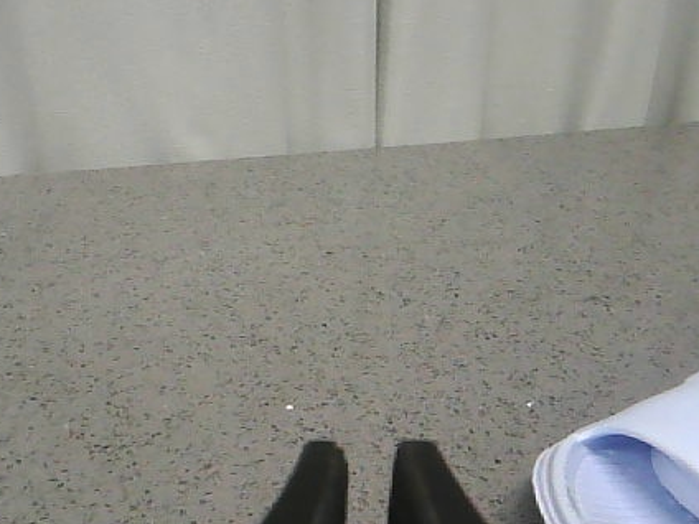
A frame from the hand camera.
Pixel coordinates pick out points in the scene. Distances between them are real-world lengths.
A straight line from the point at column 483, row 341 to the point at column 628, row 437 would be 4.3 in long.
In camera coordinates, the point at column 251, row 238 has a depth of 19.5 in.
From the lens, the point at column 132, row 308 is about 16.6 in away.
